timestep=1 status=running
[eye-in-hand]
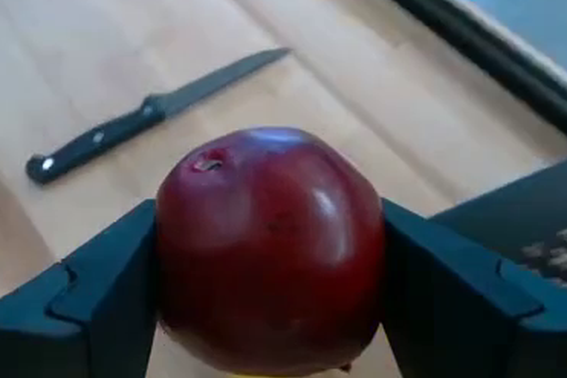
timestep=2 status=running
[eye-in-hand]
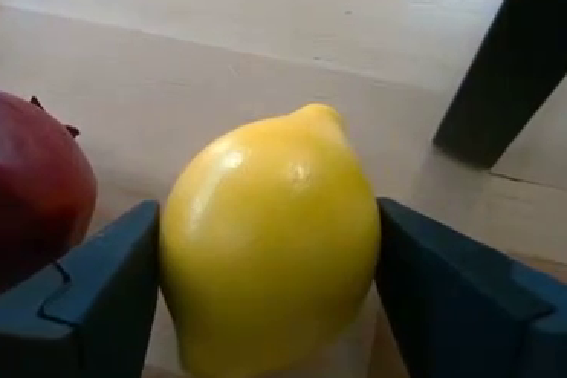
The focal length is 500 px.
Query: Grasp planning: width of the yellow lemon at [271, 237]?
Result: 4 centimetres
